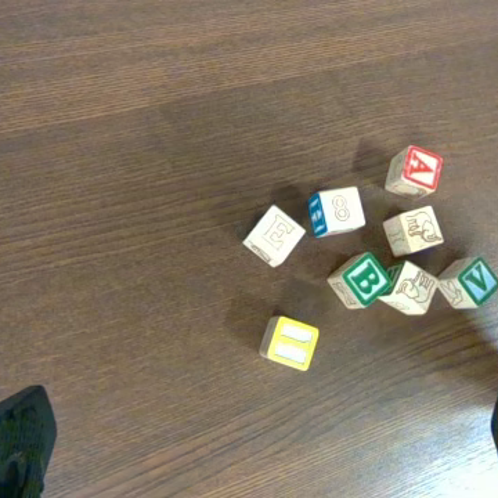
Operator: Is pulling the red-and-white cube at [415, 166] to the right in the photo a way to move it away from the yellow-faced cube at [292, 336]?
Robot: yes
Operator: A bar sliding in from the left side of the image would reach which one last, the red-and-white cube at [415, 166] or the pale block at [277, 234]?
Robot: the red-and-white cube
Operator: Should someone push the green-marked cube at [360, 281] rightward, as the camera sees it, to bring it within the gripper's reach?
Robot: no
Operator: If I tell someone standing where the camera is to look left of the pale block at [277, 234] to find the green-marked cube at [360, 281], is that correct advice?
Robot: no
